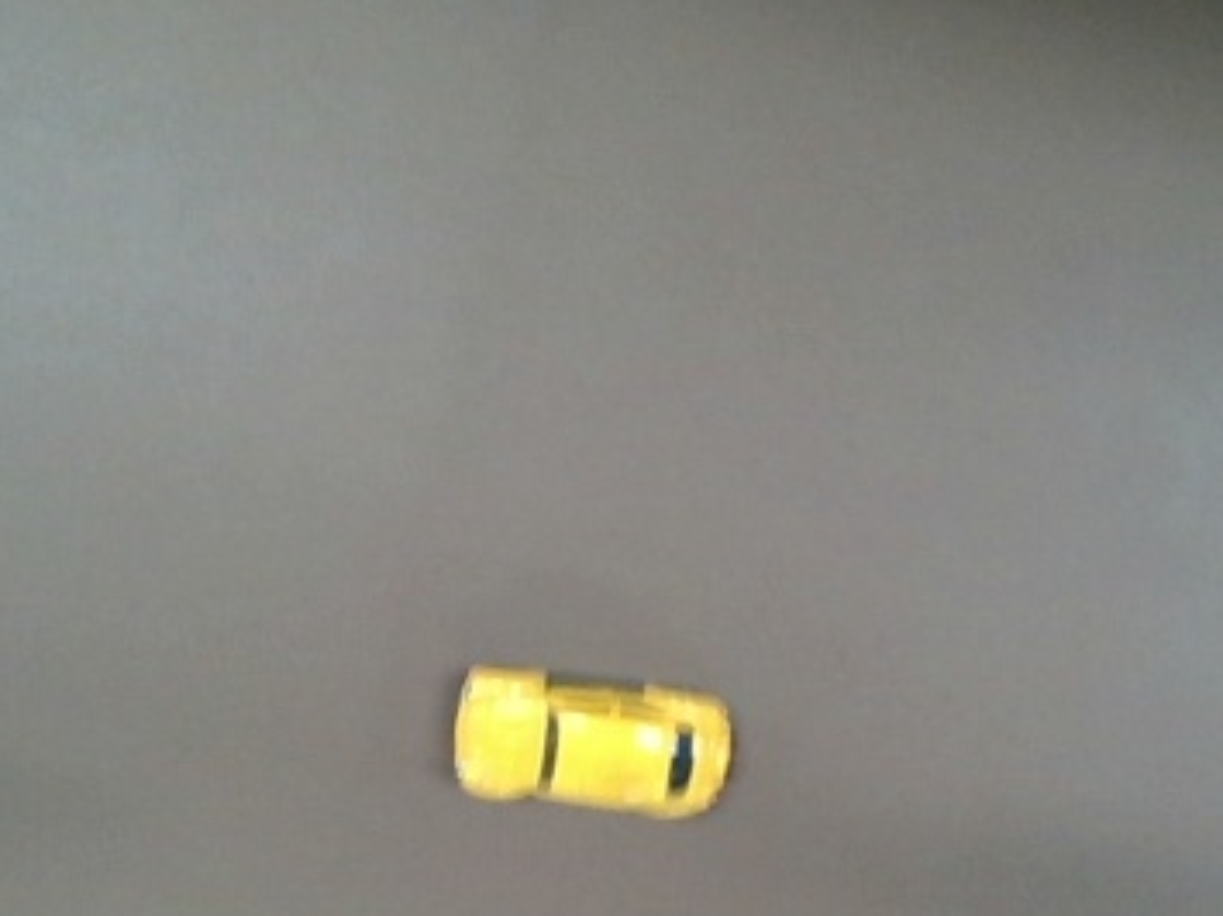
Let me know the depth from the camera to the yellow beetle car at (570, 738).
49.3 cm

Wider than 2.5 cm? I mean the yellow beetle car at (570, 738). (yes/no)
Yes

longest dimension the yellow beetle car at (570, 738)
10.4 cm

